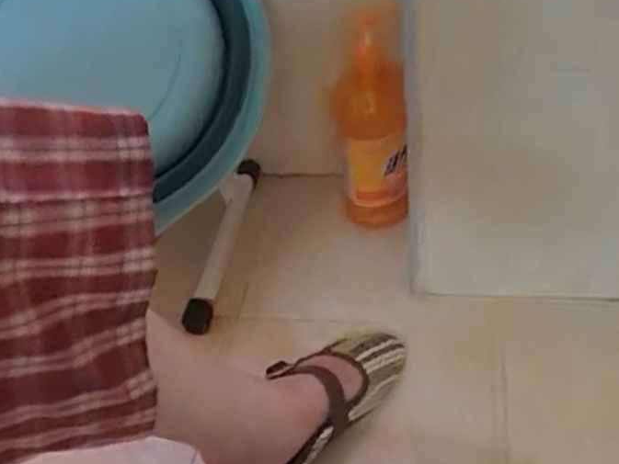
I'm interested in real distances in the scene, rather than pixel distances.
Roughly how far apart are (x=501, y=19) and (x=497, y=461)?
0.403 meters

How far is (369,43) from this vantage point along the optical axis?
2.659 ft

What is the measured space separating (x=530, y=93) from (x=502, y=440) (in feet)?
1.110

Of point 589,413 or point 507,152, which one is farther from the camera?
point 507,152

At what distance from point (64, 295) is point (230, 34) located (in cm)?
36.2

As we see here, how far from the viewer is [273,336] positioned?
0.819m

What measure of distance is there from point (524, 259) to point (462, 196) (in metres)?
0.121

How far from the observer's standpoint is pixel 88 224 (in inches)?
17.18

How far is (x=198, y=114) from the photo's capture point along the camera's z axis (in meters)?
0.749

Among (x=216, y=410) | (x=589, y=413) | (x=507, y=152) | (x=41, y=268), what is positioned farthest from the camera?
(x=507, y=152)

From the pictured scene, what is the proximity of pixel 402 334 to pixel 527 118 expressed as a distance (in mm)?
270

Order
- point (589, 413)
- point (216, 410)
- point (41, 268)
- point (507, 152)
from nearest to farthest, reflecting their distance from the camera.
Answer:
point (41, 268)
point (216, 410)
point (589, 413)
point (507, 152)

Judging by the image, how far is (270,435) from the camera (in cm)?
62.3

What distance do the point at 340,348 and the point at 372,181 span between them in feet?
0.786

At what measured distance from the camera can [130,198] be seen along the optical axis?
1.486 feet

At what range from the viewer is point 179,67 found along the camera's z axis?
29.72 inches

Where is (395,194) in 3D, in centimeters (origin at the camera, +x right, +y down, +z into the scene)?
(11.0, -4.8, 91.0)

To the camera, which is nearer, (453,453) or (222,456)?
(222,456)

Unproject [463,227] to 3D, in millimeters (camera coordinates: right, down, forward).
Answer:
(197, -6, 922)

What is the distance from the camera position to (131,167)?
45.4cm

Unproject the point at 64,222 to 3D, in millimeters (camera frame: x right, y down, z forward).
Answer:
(-142, -5, 426)

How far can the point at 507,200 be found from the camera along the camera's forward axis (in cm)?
86.5

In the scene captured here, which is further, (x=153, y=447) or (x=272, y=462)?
(x=153, y=447)
